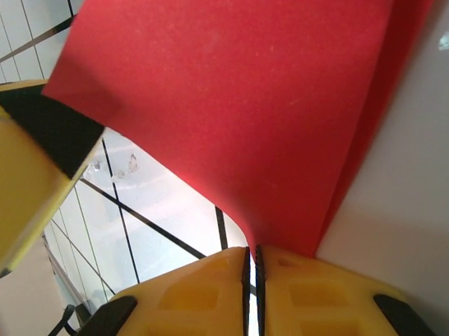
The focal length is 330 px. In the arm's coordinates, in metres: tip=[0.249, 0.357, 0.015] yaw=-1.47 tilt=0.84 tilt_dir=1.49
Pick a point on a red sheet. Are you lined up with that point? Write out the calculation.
Red sheet: pixel (256, 89)
Going straight down, the gripper lands at: (260, 258)
Offset right in the picture ~ 0.003 m
Offset up in the picture ~ 0.050 m
Picture right, in the arm's axes = (cos(yaw), sin(yaw)) = (cos(-1.47), sin(-1.47)) = (0.101, -0.995)
Picture up, in the arm's axes = (-sin(yaw), cos(yaw)) = (0.995, 0.101)
Move = offset right * picture right + offset up * picture up = 0.003 * (0.101, -0.995) + 0.050 * (0.995, 0.101) = (0.050, 0.002) m
Goal = tip + move = (0.249, 0.357) + (0.050, 0.002) = (0.299, 0.359) m
Length of the move = sqrt(0.050**2 + 0.002**2) = 0.050 m
Lined up (within 0.02 m)? 0.050 >= 0.02, so no
